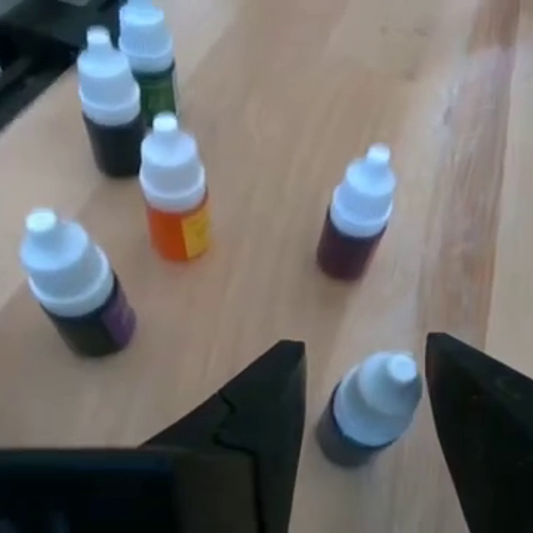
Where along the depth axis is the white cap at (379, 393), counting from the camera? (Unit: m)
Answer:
0.097
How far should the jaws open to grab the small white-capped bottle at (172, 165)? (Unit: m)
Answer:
0.017
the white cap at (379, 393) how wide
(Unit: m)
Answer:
0.016
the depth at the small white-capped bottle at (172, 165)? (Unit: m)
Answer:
0.125
